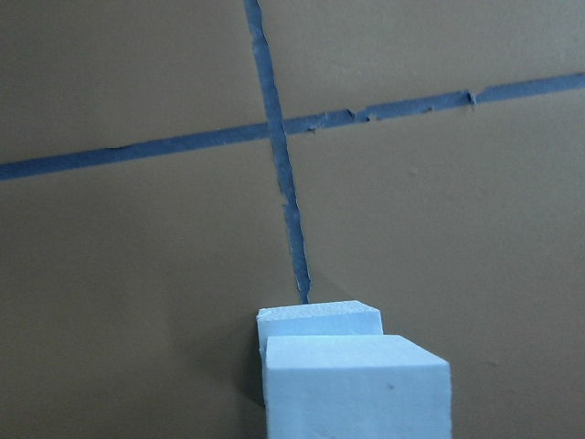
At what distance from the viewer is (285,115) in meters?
0.27

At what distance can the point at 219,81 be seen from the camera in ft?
0.87

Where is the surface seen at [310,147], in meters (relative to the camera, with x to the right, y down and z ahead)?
(0.011, -0.046, 0.265)

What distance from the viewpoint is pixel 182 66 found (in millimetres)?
265

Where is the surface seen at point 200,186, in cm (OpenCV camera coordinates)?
(-5.6, -2.2, 26.0)

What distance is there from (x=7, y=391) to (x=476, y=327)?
0.923 ft

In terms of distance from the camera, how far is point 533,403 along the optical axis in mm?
260

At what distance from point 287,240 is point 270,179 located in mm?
39

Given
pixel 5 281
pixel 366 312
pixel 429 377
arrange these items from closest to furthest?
1. pixel 429 377
2. pixel 366 312
3. pixel 5 281

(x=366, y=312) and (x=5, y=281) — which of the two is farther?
(x=5, y=281)

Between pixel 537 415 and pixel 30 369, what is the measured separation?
30.5cm

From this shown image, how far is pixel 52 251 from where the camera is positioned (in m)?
0.25

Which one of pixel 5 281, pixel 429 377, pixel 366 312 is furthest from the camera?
pixel 5 281

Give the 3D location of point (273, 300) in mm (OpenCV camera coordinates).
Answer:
(-12, 47, 257)

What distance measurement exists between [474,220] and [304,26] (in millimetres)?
164

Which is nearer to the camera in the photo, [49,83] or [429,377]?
[429,377]

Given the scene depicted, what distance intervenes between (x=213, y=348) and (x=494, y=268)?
180 mm

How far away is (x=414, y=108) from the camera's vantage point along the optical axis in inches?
10.65

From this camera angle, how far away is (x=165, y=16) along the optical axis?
10.52 inches

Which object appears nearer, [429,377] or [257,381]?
[429,377]

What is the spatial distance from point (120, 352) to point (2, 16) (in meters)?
0.22

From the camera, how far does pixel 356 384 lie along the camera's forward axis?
0.15 m

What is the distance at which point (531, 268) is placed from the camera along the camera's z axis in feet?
0.88
